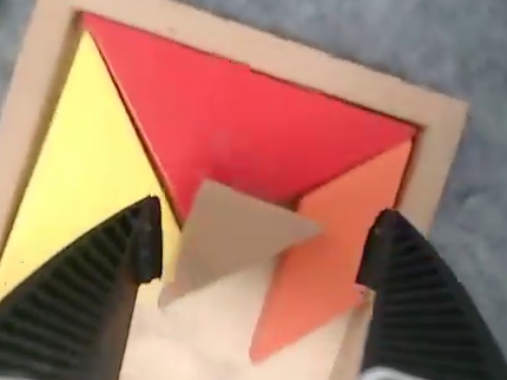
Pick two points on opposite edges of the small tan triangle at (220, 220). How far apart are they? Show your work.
True span ≈ 2.5 cm
Opposite edges: (204, 183), (242, 268)
Apparent span = √((242 - 204)² + (268 - 183)²) = 93 px
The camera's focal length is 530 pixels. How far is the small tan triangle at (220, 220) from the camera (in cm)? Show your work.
Depth = focal length · true span / apparent span = 530 · 2.5 / 93 = 14.2 cm
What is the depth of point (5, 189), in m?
0.143
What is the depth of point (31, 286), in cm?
9.6
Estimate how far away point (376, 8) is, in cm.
15.3
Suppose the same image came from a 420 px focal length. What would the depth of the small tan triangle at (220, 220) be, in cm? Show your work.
Depth = focal length · true span / apparent span = 420 · 2.5 / 93 = 11.3 cm
